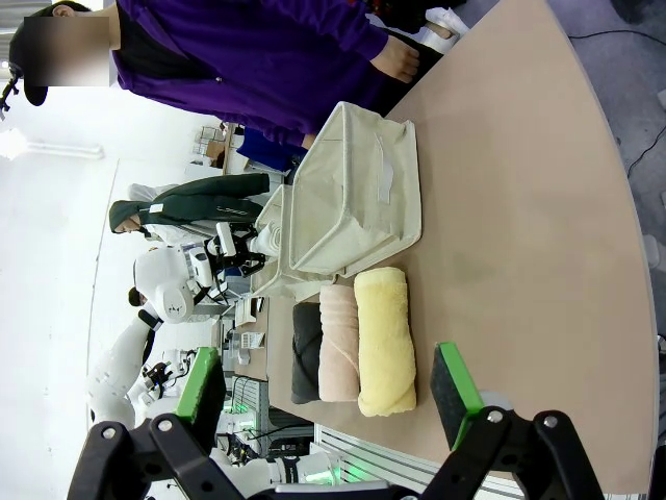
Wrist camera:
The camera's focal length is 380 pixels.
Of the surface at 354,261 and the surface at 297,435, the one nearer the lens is the surface at 354,261.
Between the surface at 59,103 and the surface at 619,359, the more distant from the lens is the surface at 59,103.
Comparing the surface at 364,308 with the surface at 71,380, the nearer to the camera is the surface at 364,308.
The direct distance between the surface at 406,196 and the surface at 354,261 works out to 16 cm.
